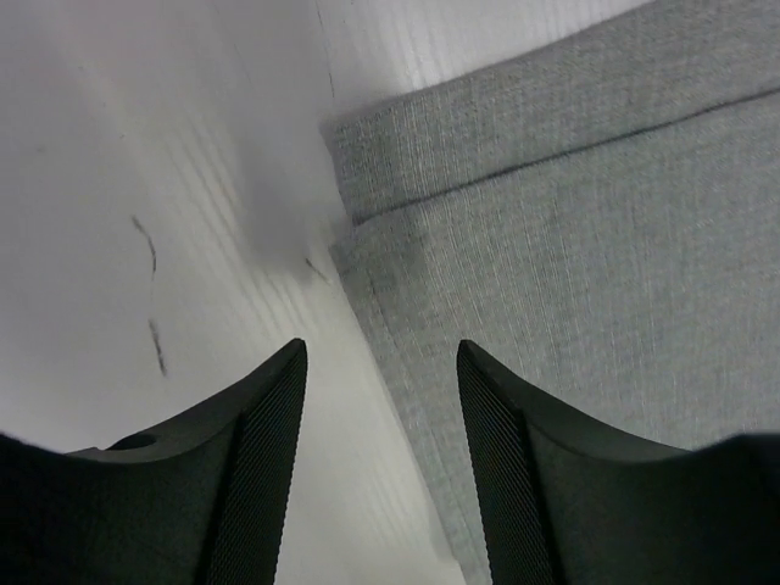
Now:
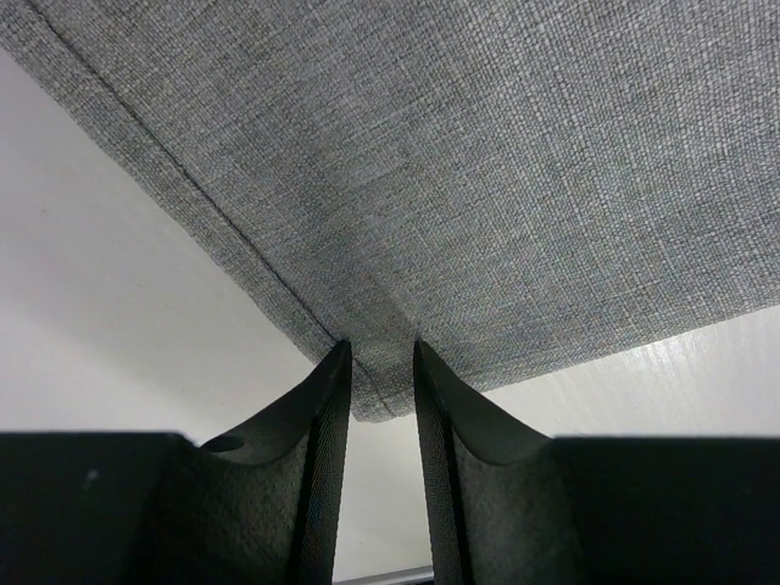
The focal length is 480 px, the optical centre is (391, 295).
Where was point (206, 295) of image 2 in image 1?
[394, 466]
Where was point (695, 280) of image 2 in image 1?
hidden
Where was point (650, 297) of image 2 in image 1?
hidden
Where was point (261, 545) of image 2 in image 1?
on the gripper
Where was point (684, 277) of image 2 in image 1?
hidden
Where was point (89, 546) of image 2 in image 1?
on the gripper
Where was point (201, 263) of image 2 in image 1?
[404, 449]
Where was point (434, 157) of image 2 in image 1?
hidden
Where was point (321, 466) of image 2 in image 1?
on the gripper
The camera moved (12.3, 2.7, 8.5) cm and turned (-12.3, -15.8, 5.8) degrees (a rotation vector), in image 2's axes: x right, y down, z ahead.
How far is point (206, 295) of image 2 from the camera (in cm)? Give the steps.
Match in image 1: (394, 466)
Lens distortion: small
Corrected for the turn = (394, 466) rotated by (12.3, 15.8, -5.8) degrees = (539, 353)
Disparity in x = 539 - 206 = 333 px
Pixels from centre = 539 - 391 = 148 px
Depth = (focal length × move right - pixels from centre × move ahead) / disparity = (480 × 12.3 - 148 × 8.5) / 333 = (5904 - 1258) / 333 = 4646 / 333 = 14.0 cm
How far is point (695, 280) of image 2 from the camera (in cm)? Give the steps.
Match in image 1: hidden, so can't triangulate
Estimated depth ≈ 12.9 cm
